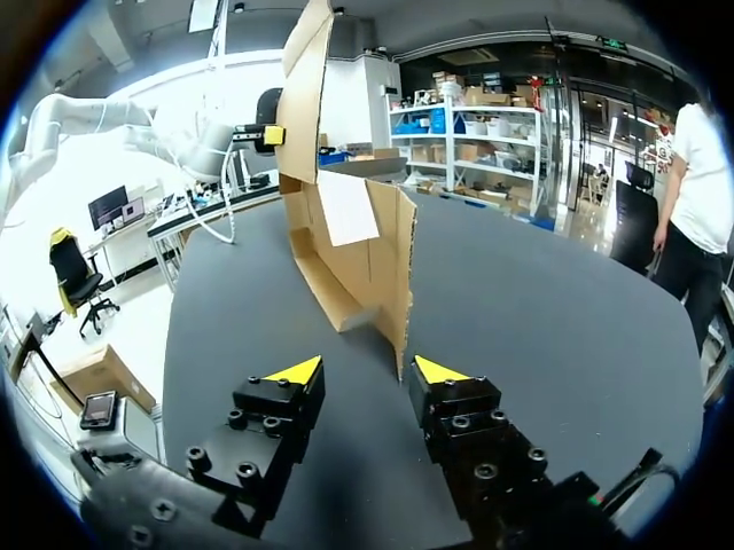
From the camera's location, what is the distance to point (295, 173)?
8.14 inches

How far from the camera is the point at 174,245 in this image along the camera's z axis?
197.5 cm

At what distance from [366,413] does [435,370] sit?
0.270 feet

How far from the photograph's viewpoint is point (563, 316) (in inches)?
8.11

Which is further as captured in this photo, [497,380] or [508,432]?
[497,380]

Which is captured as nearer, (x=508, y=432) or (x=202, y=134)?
(x=508, y=432)

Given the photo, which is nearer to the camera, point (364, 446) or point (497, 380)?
point (364, 446)

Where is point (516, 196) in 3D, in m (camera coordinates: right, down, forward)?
(1.627, -0.869, 2.206)

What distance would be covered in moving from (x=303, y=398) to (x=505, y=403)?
0.147m

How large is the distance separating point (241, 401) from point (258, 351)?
0.152m

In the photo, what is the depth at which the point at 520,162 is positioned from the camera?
2.043 meters

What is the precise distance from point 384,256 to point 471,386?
0.379 ft

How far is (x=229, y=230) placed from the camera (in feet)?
1.836

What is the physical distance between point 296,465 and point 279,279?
0.253 meters

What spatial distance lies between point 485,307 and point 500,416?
19.0 centimetres

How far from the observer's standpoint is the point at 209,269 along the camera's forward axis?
369 millimetres

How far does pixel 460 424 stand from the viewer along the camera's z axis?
2.52 inches

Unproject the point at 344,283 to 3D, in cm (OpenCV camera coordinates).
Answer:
(-2.9, 1.0, 28.7)

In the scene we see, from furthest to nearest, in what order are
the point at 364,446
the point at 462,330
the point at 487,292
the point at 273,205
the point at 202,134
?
the point at 273,205 → the point at 202,134 → the point at 487,292 → the point at 462,330 → the point at 364,446

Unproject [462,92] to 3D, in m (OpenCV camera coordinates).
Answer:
(1.136, -2.222, 2.143)

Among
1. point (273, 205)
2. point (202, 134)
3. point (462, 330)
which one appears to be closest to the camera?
point (462, 330)

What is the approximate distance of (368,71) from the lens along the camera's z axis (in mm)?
2773

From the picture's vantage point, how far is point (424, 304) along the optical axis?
0.254m
